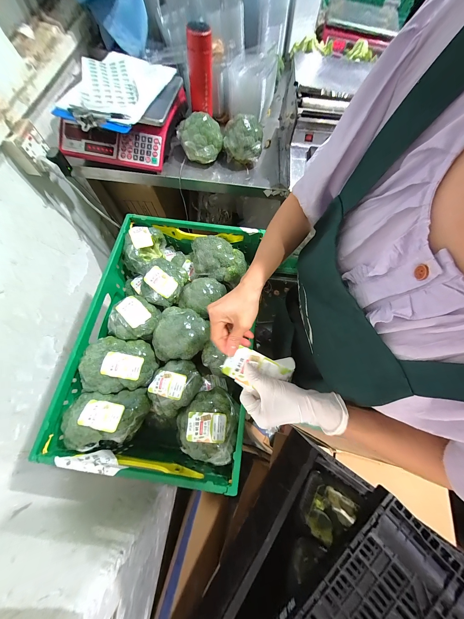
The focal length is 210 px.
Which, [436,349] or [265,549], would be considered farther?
[265,549]

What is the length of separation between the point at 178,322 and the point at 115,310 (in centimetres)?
15.5

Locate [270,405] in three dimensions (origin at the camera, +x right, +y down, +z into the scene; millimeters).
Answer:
(52, 130, 283)

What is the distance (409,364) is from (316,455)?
365 mm

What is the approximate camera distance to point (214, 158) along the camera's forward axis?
2.018 feet

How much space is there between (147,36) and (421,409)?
117.7cm

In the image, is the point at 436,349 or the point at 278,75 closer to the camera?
the point at 436,349

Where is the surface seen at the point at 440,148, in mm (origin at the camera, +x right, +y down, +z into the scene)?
(153, -118, 154)

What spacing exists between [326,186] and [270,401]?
28.8 cm

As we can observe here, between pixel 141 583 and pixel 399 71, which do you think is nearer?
pixel 399 71

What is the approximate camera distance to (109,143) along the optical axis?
56.9 cm

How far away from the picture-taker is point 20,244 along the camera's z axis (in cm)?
54.3

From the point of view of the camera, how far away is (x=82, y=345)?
0.47 m

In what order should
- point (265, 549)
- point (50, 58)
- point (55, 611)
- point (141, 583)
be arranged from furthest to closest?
point (50, 58) > point (141, 583) > point (265, 549) > point (55, 611)

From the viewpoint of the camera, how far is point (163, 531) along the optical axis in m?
0.64

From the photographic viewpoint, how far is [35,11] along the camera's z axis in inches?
21.41

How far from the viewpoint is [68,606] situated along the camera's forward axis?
10.79 inches

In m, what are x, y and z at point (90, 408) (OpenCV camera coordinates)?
(-0.287, 0.200, 0.422)

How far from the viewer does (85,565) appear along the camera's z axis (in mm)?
333

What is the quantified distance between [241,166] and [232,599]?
1010mm

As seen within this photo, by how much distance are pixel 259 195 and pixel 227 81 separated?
33.1cm

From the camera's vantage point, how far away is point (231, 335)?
0.31m

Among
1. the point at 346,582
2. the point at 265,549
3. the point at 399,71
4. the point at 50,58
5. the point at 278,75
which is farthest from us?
the point at 278,75
